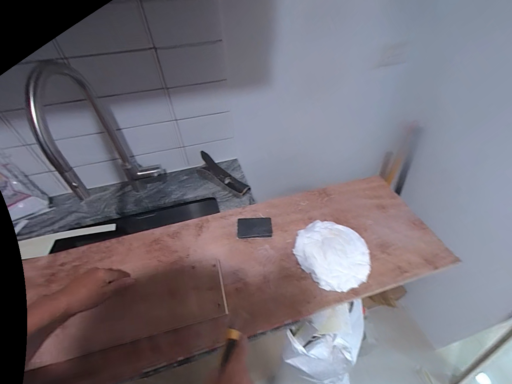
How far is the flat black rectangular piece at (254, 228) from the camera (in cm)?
68.0
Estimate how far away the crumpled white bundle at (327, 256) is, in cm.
62.1
